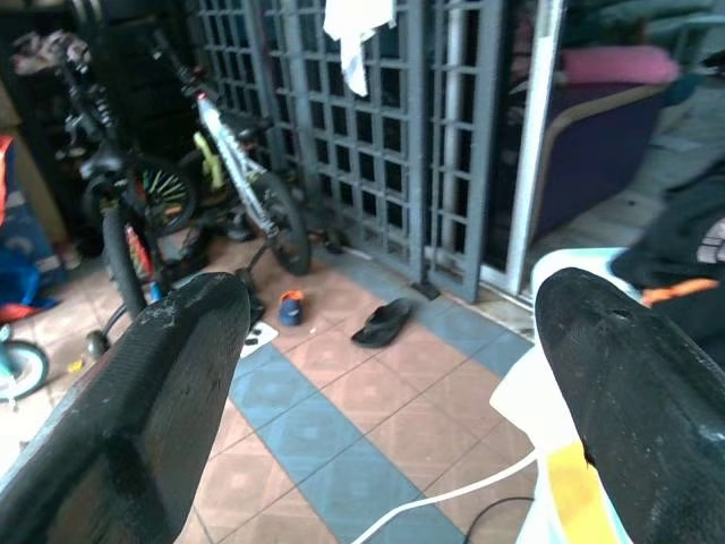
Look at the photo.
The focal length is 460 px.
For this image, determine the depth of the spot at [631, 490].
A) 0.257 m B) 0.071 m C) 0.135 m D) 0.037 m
B) 0.071 m
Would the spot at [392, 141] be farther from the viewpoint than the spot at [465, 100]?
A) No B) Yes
B) Yes
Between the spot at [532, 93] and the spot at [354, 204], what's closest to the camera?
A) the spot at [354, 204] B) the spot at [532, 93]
B) the spot at [532, 93]
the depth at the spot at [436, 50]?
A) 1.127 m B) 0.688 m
A) 1.127 m
